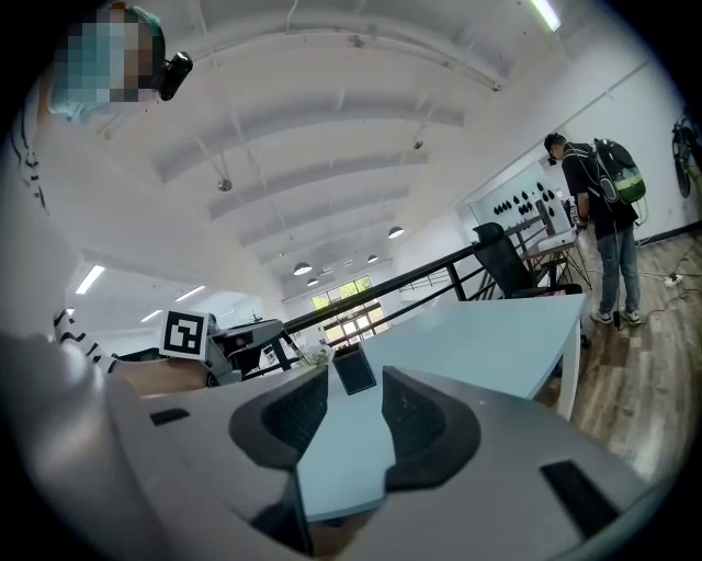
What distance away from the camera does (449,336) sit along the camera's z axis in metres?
0.565

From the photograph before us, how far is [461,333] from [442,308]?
0.453m

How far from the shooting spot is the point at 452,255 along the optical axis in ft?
4.153

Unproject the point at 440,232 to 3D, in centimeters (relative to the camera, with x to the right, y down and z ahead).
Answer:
(287.9, -168.0, 503.4)

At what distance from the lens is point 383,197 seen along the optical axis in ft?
16.732

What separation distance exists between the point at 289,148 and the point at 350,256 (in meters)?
5.055

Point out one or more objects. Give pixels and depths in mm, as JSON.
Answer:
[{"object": "pen holder", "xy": [354, 370], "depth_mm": 435}]

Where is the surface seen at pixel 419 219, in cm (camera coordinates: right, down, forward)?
(240.7, -232.8, 562.3)

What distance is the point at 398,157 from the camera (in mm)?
3683

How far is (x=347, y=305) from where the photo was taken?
3.531 ft

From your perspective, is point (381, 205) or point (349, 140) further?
point (381, 205)

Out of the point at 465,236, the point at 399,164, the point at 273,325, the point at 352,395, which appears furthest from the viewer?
the point at 465,236

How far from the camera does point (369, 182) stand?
427.0cm

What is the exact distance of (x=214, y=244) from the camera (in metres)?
3.330

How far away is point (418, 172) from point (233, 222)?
5.496m

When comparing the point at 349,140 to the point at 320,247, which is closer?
the point at 349,140

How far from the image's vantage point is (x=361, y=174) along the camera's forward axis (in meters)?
3.862

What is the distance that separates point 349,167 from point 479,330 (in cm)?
423.0
